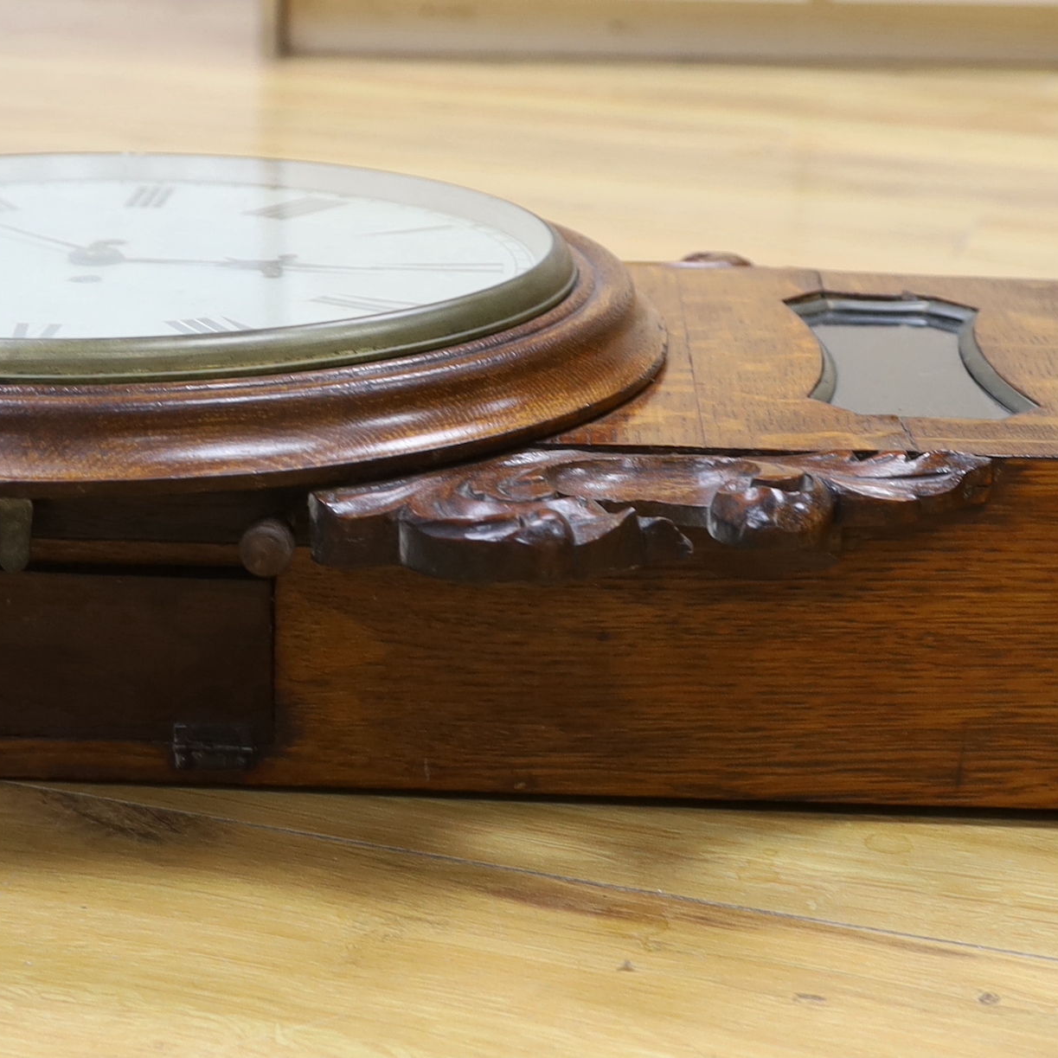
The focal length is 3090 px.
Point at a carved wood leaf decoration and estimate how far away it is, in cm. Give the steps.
Position in the image: (633, 511)
Edge pixels: (314, 529), (990, 483)
Span in pixels = sqrt((990 - 314)^2 + (529 - 483)^2) = 678 px
Actual span: about 20.9 cm
Distance = focal length * actual span / span in pixels = 3090 * 20.9 / 678 = 95.3 cm
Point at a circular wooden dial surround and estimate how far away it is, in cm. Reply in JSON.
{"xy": [67, 417], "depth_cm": 94.1}
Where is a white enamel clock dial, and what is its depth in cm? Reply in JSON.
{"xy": [83, 269], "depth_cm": 105.3}
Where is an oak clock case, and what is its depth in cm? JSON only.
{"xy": [457, 509], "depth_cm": 94.2}
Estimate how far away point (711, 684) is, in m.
1.015
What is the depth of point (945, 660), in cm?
100.8
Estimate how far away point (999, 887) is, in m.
0.997
